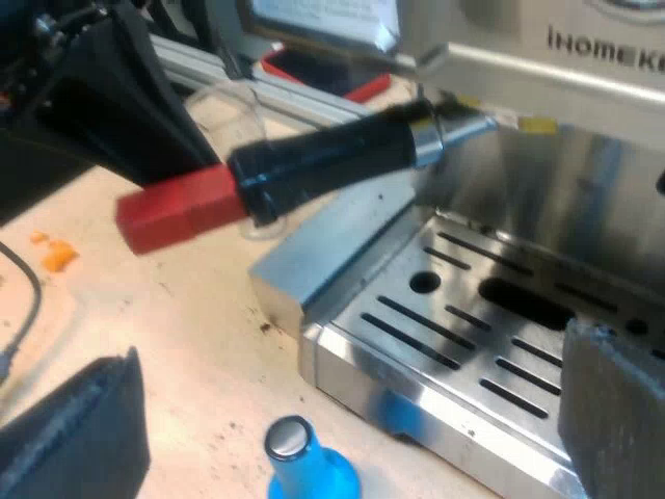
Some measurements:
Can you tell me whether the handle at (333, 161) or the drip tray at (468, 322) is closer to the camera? the handle
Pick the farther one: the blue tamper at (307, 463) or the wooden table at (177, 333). the wooden table
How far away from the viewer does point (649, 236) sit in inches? 13.0 inches
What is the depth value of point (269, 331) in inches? 17.3 inches
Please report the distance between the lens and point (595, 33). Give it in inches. 6.3 inches
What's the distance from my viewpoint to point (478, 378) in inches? 12.9 inches
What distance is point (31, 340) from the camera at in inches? 18.1 inches
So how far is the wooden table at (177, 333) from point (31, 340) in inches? 4.2 inches
